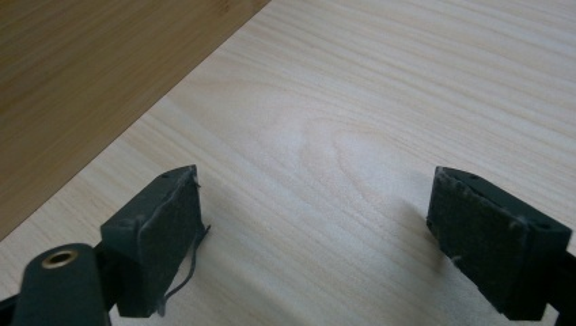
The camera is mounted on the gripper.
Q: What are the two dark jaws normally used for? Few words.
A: Gripping and holding objects
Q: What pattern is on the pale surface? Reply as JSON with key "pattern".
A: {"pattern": "wood grain"}
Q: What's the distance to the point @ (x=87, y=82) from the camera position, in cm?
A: around 10.0 cm
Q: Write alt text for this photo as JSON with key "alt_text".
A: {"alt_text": "Two dark gripper jaws, one with a loose thread, held open above a bare, pale wooden surface with a browner wooden panel at the upper left."}
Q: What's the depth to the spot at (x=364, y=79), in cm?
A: around 13.6 cm
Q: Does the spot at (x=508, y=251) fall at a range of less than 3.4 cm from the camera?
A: no
